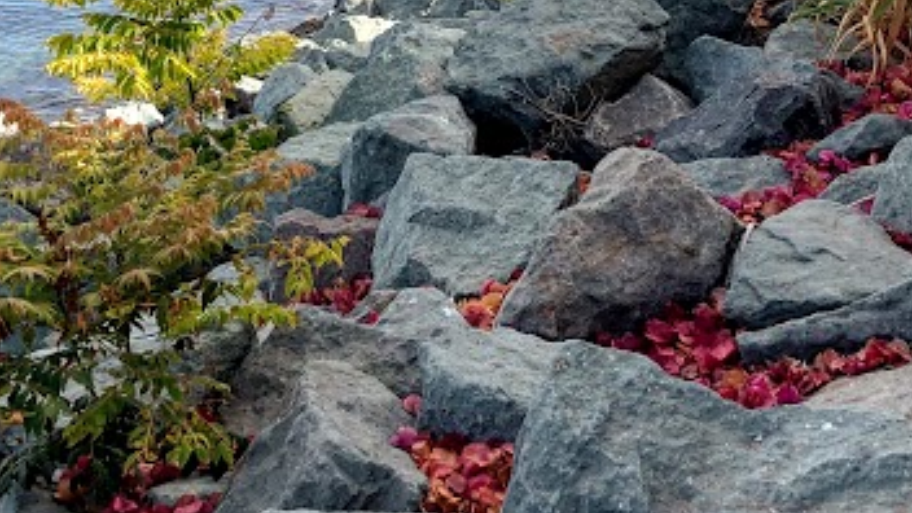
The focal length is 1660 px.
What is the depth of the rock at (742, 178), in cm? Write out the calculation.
Edges: (690, 179), (788, 173)
True size ≈ 36.7 cm
Size in the image = √((788 − 690)² + (179 − 173)²) = 98 px
Distance = focal length × true size ÷ size in the image = 1660 × 36.7 ÷ 98 = 621.7 cm
